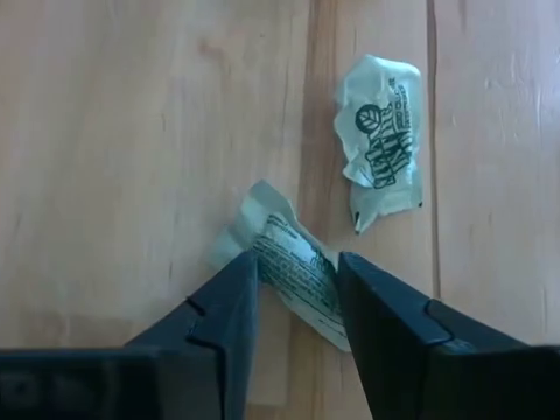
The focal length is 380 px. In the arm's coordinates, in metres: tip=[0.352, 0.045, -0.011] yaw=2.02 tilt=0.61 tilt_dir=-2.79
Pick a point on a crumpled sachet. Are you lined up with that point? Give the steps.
Crumpled sachet: at (291, 263)
Where the gripper would land if it went straight down: (306, 273)
Gap right in the picture ≈ -0.005 m
Gap up in the picture ≈ 0.002 m
Picture right, in the arm's axes = (cos(yaw), sin(yaw)) = (cos(2.02), sin(2.02)) = (-0.434, 0.901)
Picture up, in the arm's axes = (-sin(yaw), cos(yaw)) = (-0.901, -0.434)
Move = gap right × picture right + gap up × picture up = -0.005 × (-0.434, 0.901) + 0.002 × (-0.901, -0.434) = (0.000, -0.005) m
Target = tip + move = (0.352, 0.045) + (0.000, -0.005) = (0.352, 0.040) m
Length of the move = √(0.000² + (-0.005)²) = 0.005 m
Lined up (within 0.02 m)? 0.005 < 0.02, so yes
